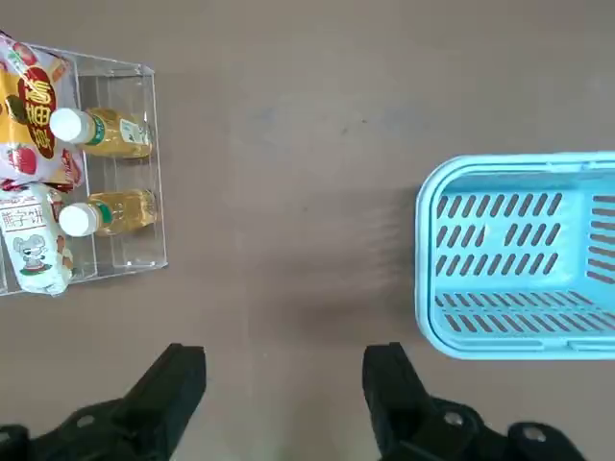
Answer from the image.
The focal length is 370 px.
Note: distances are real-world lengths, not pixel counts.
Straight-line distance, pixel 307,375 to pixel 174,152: 43 cm.
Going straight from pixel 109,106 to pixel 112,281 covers 29 cm.
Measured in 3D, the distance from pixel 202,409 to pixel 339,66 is 62 cm.
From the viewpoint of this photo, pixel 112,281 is 63 cm away.
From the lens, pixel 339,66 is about 56 cm away.
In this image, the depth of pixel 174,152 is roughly 59 cm.
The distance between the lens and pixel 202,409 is 66 cm.
